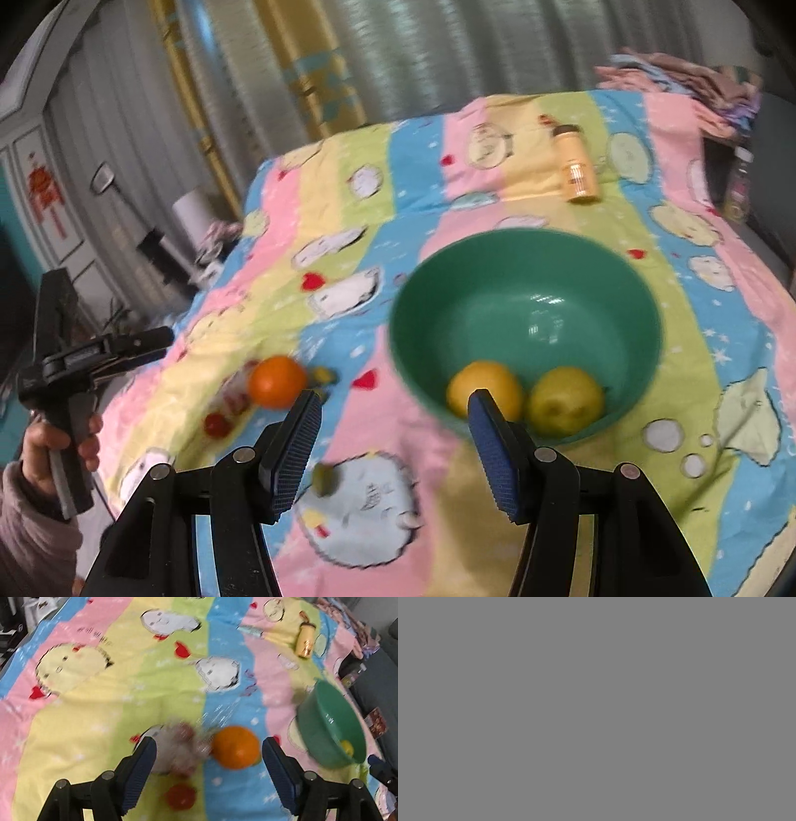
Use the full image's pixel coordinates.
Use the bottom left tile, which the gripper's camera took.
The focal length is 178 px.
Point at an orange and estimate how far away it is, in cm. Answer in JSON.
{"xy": [236, 747], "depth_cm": 21.1}
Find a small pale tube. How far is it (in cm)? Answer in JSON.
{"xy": [250, 631], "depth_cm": 61.5}
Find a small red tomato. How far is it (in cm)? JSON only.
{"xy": [181, 797], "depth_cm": 16.9}
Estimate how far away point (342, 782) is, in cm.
27.8
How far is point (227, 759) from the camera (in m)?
0.209
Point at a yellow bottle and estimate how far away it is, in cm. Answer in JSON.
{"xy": [305, 639], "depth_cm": 59.0}
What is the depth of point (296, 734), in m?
0.318
